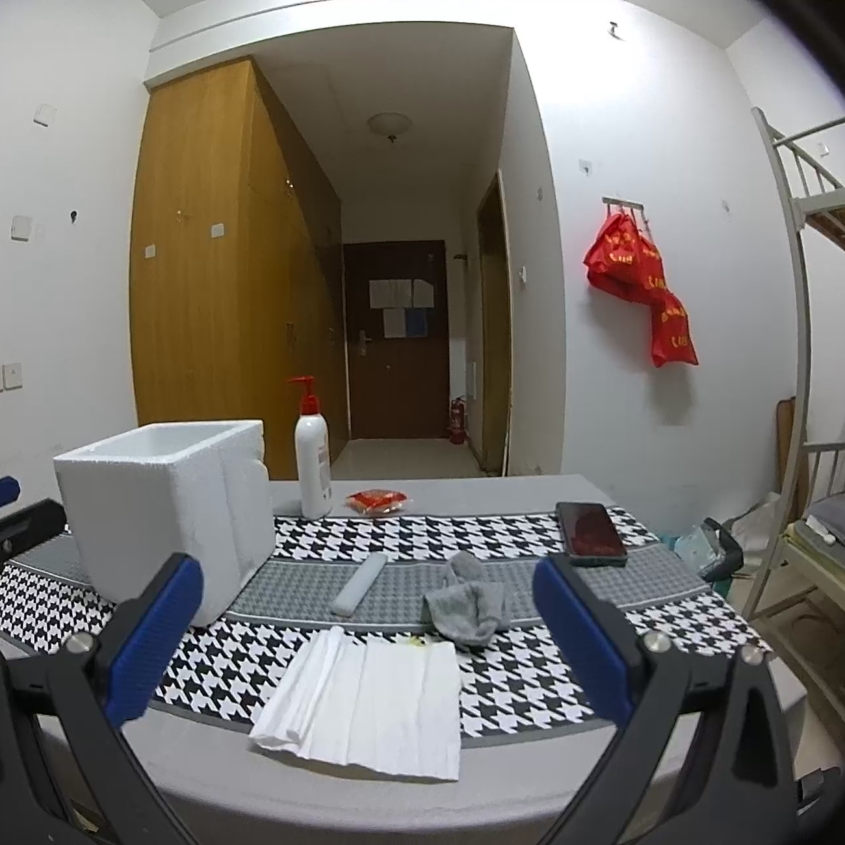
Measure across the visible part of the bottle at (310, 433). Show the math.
True size ≈ 20.0 cm
Edges: (306, 375), (317, 518)
Size in the image = √((317 − 306)² + (518 − 375)²) = 143 px
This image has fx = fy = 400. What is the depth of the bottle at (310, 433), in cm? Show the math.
Distance = focal length × true size ÷ size in the image = 400 × 20.0 ÷ 143 = 55.9 cm
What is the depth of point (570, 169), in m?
1.112
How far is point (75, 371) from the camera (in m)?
1.243
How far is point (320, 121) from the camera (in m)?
2.005
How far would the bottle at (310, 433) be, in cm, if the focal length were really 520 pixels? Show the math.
Distance = focal length × true size ÷ size in the image = 520 × 20.0 ÷ 143 = 72.7 cm
